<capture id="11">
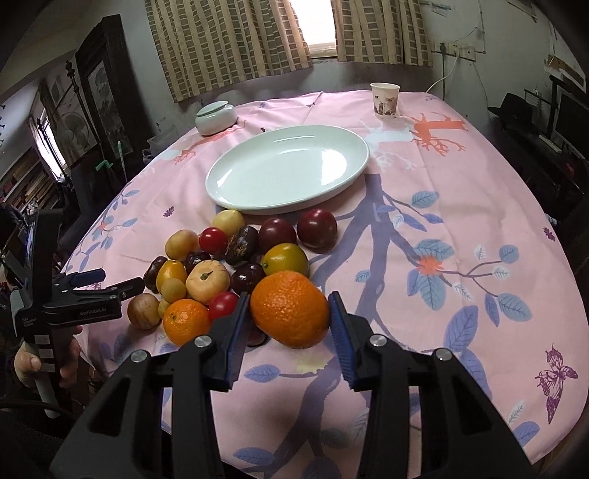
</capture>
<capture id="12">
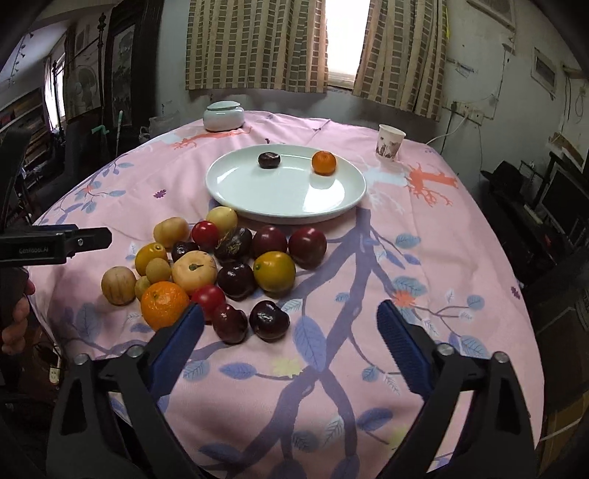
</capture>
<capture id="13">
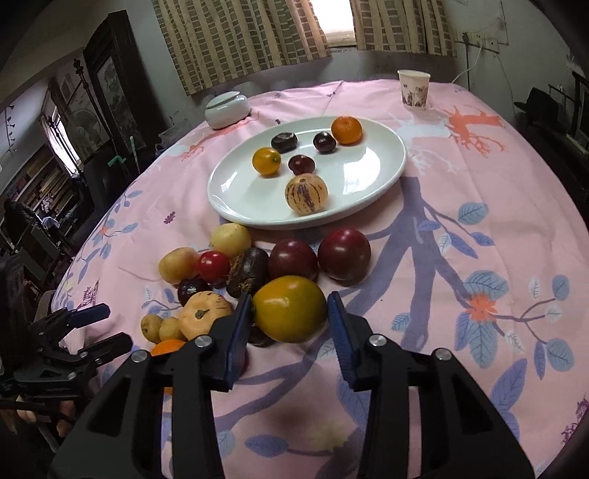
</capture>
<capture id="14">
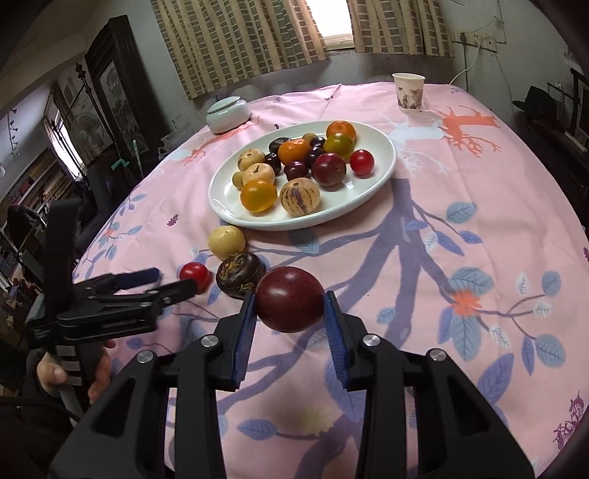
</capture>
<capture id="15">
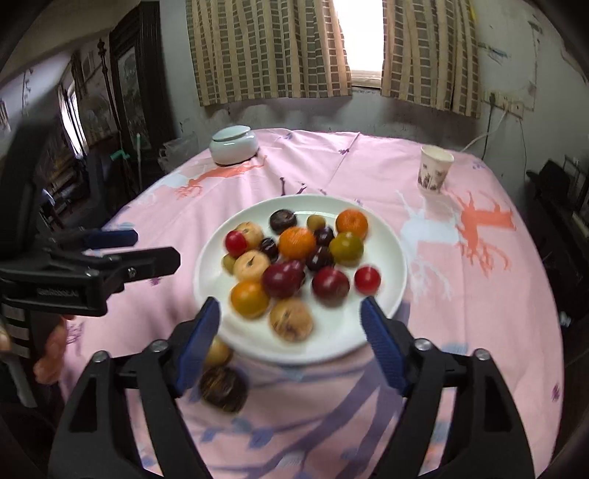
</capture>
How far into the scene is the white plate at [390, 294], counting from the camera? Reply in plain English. About 22 cm from the camera.
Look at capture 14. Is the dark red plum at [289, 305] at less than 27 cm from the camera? Yes
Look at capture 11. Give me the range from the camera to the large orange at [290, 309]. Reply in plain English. Estimated at 11 cm.
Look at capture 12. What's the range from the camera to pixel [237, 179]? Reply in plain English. I'd say 37 cm.
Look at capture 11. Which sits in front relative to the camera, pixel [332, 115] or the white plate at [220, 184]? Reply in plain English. The nearer one is the white plate at [220, 184].
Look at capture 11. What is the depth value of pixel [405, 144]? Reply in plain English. Roughly 34 cm from the viewpoint.
